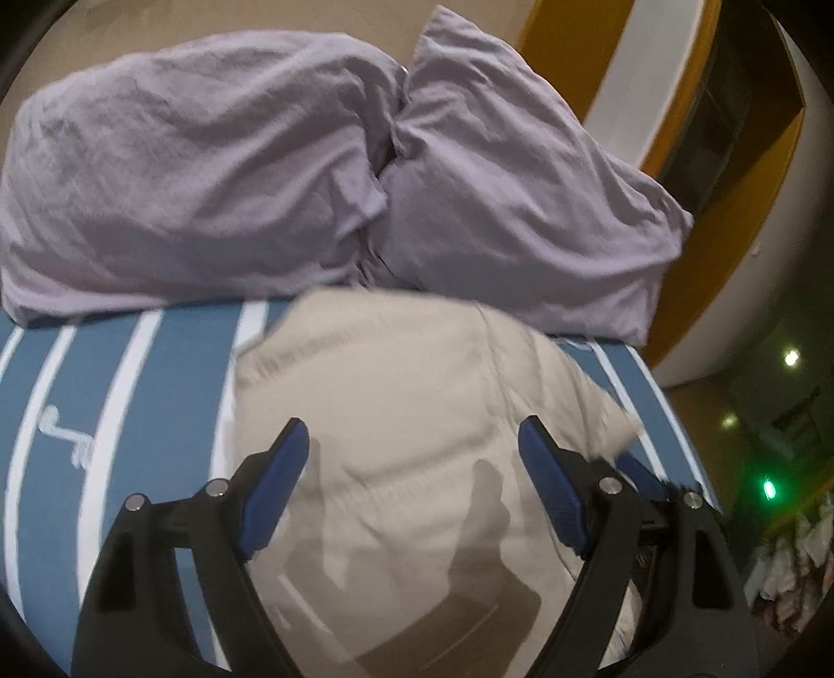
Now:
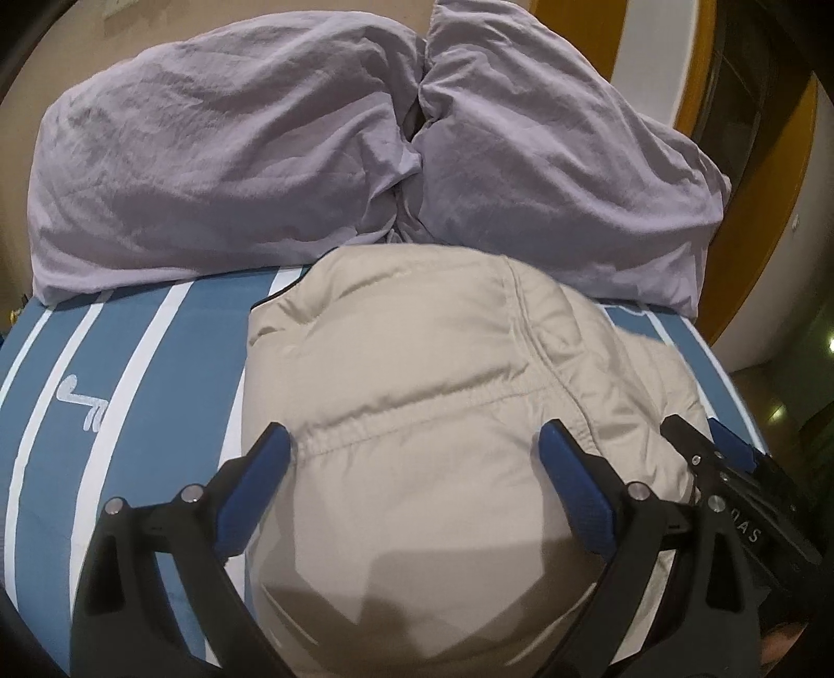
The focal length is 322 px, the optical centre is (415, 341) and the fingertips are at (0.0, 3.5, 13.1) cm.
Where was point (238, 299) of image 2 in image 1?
[210, 333]
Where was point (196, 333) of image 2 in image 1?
[173, 368]
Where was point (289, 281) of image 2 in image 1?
[261, 319]
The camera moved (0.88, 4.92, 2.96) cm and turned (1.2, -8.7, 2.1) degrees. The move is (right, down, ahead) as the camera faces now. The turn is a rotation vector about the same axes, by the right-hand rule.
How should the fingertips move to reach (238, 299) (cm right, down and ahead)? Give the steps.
In image 1: (210, 333)
Lens distortion: too large to triangulate
Estimated depth: about 29.5 cm
Right of the camera: about -18.4 cm
Down from the camera: about -4.4 cm
Offset = (right, down, depth) - fingertips = (-18.4, -4.4, 29.5) - (0.0, 3.5, 13.1) = (-18.4, -7.9, 16.4) cm
Between the fingers? no
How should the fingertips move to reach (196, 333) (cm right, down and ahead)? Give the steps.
In image 1: (173, 368)
Lens distortion: too large to triangulate
Estimated depth: about 25.6 cm
Right of the camera: about -21.0 cm
Down from the camera: about -0.9 cm
Offset = (right, down, depth) - fingertips = (-21.0, -0.9, 25.6) - (0.0, 3.5, 13.1) = (-21.0, -4.4, 12.5) cm
Between the fingers? no
